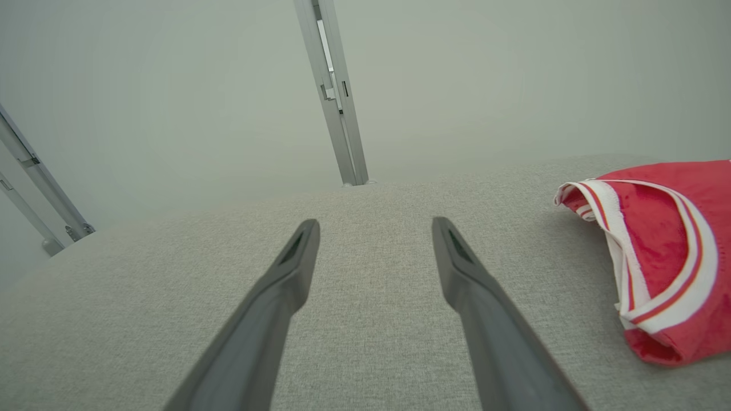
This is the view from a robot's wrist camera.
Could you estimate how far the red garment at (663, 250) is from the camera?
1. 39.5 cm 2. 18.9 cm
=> 2. 18.9 cm
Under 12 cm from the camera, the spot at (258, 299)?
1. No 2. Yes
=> 2. Yes
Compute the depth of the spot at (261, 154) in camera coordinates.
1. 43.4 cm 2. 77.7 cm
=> 2. 77.7 cm
